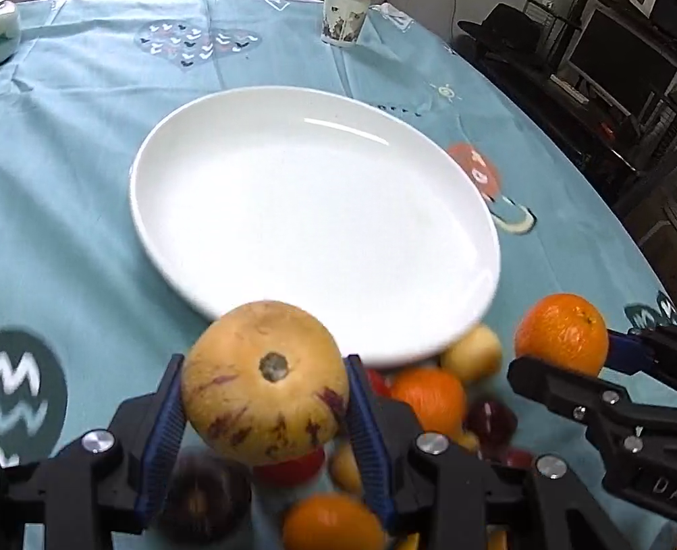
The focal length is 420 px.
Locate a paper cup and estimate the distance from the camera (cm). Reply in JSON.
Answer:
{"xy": [345, 13], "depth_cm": 49.3}

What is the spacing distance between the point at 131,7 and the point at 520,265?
0.612m

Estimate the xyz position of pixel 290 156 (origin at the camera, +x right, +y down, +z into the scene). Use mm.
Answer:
(-37, -95, 320)

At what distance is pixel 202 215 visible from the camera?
25.6 centimetres

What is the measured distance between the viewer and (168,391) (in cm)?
9.4

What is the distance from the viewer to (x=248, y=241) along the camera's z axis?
256 mm

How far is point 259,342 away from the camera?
0.335ft

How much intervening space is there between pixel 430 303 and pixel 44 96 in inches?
15.28

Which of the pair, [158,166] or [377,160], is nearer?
[158,166]

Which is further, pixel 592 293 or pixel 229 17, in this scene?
pixel 229 17

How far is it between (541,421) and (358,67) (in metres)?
0.451

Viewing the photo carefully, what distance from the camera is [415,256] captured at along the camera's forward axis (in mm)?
293

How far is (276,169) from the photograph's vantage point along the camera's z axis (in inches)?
12.04

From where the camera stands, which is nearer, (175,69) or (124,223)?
(124,223)

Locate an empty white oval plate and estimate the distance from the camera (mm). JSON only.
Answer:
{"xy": [311, 220], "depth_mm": 284}

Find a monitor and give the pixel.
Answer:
(622, 50)

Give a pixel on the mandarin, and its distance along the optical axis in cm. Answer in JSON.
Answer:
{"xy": [561, 335], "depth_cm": 15.5}

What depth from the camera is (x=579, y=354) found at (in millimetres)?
150

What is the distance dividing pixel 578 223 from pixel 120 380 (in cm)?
44.4

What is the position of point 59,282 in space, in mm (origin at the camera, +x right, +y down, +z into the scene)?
(-160, 6, 200)

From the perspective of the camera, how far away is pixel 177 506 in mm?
140
